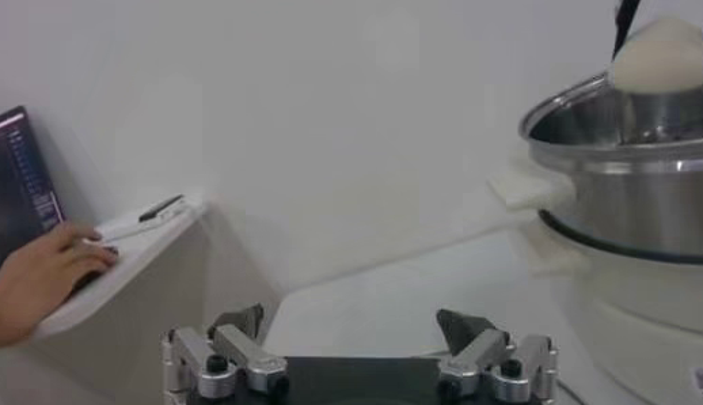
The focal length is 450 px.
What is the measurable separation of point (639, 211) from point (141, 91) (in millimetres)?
678

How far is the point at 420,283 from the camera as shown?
0.650m

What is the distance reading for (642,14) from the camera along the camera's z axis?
58.6 cm

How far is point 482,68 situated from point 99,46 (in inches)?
22.72

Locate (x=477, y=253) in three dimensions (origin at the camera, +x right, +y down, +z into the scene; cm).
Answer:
(18.6, 7.6, 67.1)

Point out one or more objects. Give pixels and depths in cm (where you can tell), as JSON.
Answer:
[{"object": "held baozi", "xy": [662, 55]}, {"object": "steamer", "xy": [658, 171], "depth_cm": 26.0}]

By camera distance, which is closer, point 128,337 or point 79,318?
point 79,318

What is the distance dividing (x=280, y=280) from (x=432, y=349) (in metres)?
0.347

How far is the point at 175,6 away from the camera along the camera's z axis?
25.31 inches

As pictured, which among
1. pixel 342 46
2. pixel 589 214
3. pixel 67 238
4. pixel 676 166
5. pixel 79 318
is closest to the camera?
pixel 676 166

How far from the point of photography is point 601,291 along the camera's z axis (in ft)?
1.134

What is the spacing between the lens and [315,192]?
0.721m

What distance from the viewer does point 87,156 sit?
0.733 meters

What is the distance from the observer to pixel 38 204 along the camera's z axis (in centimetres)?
72.6

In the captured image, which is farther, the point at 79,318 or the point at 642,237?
the point at 79,318

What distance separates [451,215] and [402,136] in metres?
0.149

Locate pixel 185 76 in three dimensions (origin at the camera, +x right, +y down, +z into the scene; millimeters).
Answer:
(-256, -193, 676)

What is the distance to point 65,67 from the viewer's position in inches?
27.01
